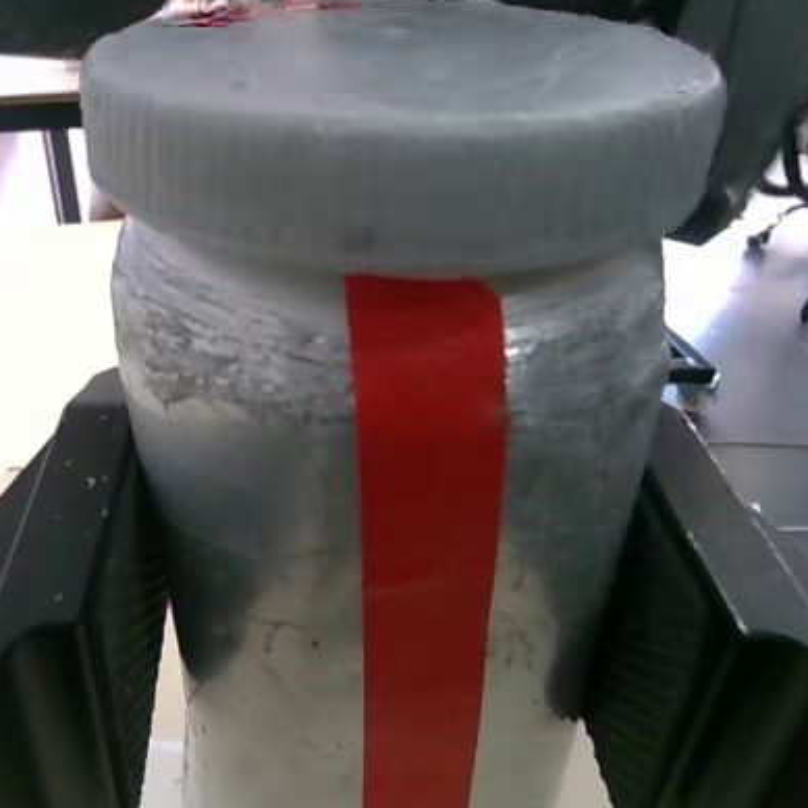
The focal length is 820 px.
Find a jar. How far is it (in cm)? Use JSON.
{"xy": [416, 678], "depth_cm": 6.6}
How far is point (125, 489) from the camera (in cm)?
7.0
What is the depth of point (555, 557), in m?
0.062
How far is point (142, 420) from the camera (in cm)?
6.7
